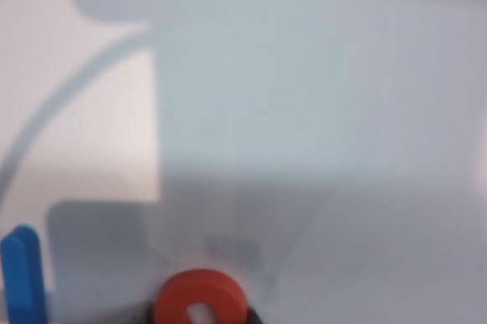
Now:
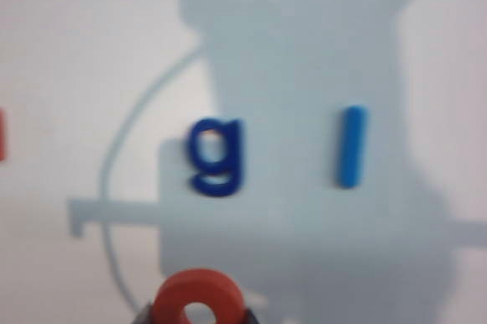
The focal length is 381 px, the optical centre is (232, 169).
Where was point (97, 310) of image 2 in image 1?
out of view
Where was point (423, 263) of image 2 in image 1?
out of view
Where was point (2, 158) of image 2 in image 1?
out of view
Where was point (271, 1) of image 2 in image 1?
out of view
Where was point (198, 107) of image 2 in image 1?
out of view
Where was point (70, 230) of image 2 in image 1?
out of view
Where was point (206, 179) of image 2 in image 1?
out of view
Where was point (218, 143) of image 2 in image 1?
out of view
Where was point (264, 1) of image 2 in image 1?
out of view
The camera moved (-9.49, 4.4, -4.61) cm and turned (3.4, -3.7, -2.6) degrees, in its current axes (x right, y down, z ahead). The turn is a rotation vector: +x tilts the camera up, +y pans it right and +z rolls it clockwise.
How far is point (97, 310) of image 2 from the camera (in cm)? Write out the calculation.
In image 1: out of view, so can't triangulate
Depth ≈ 18.3 cm
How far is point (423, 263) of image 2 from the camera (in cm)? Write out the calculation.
In image 1: out of view, so can't triangulate
Depth ≈ 16.0 cm
